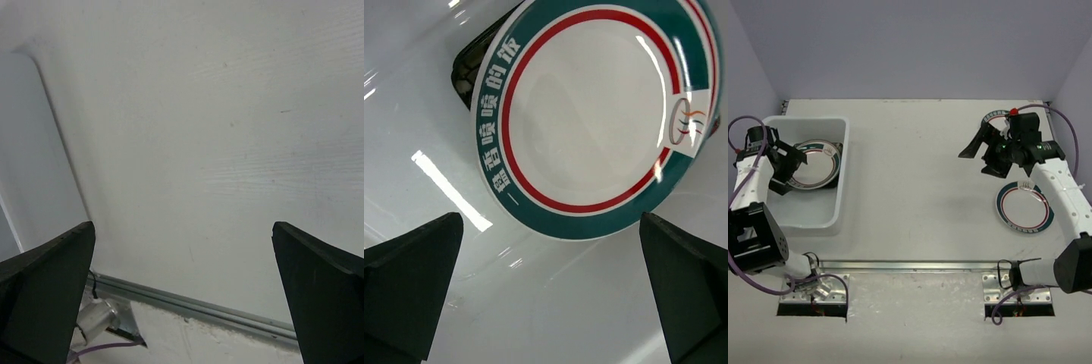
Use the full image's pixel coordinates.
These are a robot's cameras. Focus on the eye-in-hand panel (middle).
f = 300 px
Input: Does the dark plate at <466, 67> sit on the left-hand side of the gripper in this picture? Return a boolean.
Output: true
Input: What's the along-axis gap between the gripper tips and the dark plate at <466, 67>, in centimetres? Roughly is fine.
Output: 11 cm
